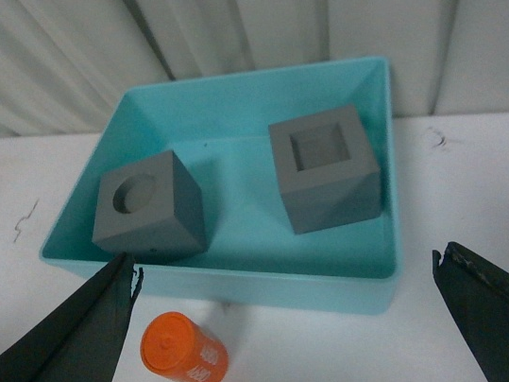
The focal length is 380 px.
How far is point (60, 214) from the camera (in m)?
0.375
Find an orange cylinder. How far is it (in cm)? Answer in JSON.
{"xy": [179, 353], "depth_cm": 27.8}
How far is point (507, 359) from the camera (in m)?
0.078
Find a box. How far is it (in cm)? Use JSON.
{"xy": [213, 119], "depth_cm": 48.9}
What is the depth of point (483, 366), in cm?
8.6
